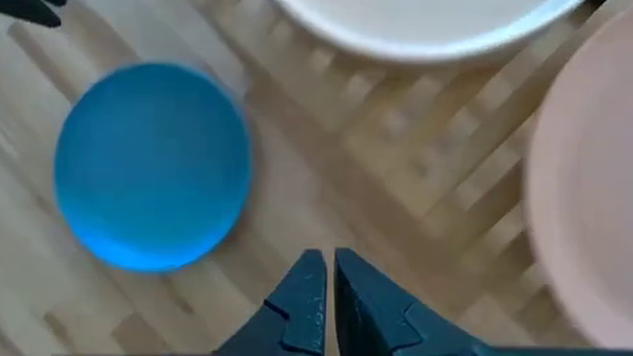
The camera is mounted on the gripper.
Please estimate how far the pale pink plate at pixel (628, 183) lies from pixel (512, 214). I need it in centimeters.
Roughly 5.4 centimeters in a straight line.
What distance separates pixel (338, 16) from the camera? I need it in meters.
0.210 meters from the camera.
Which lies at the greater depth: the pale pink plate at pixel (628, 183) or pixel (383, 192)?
It would be pixel (383, 192).
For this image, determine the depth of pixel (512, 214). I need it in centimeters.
It's about 22.4 centimeters away.
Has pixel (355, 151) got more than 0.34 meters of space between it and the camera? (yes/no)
No
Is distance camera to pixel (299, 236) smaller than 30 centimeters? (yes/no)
No
